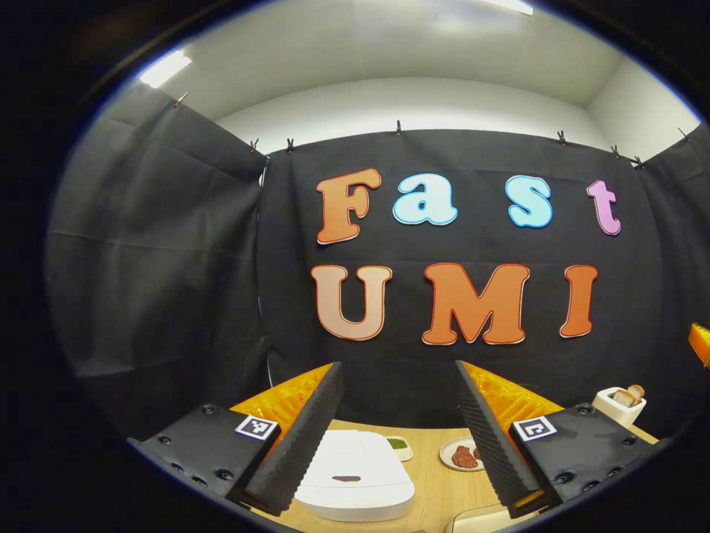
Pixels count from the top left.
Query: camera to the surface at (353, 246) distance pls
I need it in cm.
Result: 88.9
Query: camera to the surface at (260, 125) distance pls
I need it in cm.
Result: 125.3
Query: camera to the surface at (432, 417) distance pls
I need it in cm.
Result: 66.6
